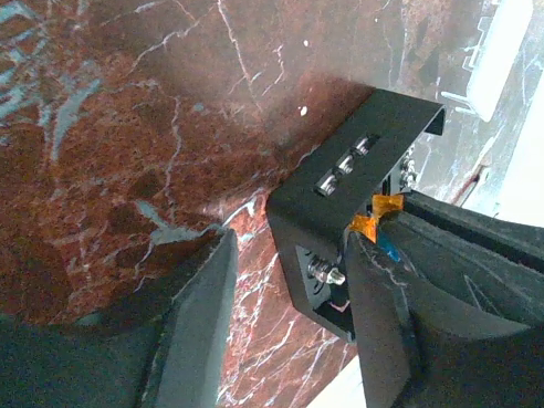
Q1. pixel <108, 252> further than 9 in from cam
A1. no

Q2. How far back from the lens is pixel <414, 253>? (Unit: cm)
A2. 17.0 cm

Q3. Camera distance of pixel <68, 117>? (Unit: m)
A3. 0.092 m

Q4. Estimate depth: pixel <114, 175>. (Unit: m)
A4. 0.106 m

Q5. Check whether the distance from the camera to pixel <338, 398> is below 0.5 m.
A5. yes

